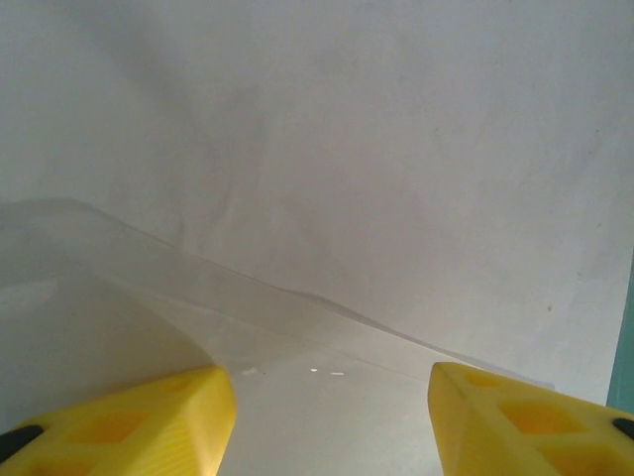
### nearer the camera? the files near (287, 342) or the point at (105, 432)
the point at (105, 432)

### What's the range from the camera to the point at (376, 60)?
8.8 cm.

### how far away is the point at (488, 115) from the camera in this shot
The point at (488, 115) sits about 10.6 cm away.

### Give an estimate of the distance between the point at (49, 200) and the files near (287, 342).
Roughly 5.6 cm.

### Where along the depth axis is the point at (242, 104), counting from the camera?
Around 7.7 cm.

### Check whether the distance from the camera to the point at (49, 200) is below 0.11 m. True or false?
True

